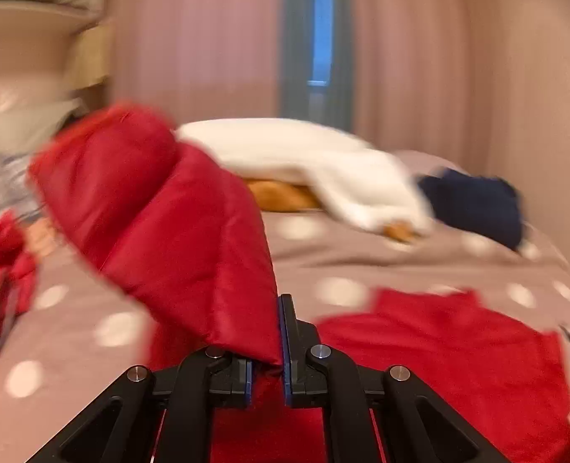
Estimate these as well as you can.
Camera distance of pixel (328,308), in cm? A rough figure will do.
About 37 cm
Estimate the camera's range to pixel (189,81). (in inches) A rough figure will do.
About 44 in
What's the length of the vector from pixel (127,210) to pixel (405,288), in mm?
About 435 mm
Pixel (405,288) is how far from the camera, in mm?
About 403 mm
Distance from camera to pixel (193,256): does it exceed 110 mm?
Nope
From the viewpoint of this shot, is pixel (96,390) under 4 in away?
Nope
